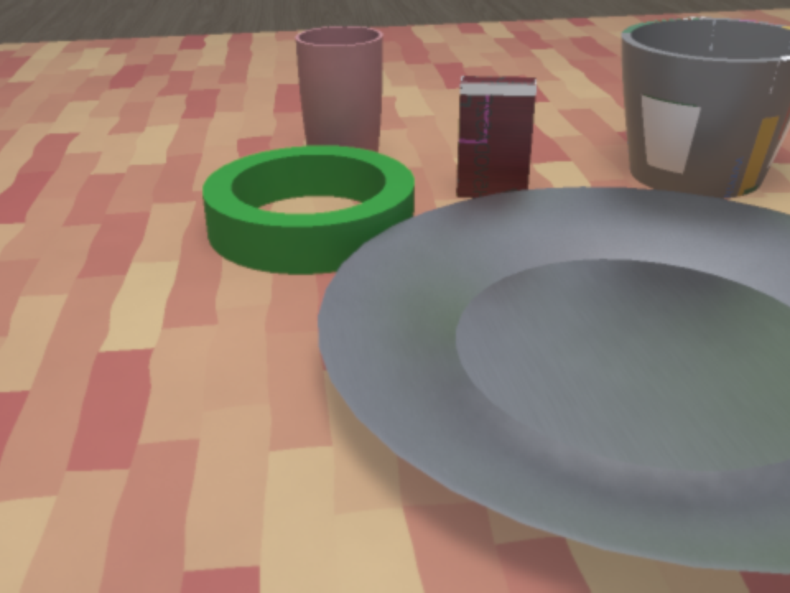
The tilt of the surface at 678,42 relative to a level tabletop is 81°.
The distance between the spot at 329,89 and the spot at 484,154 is 9 cm.
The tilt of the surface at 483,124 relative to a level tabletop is 90°.
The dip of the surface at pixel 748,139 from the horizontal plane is 79°.
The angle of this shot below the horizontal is 30°.
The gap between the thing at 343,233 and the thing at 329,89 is 1 cm.
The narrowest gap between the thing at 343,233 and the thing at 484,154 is 3 cm.
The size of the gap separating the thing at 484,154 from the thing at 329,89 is 5 cm.
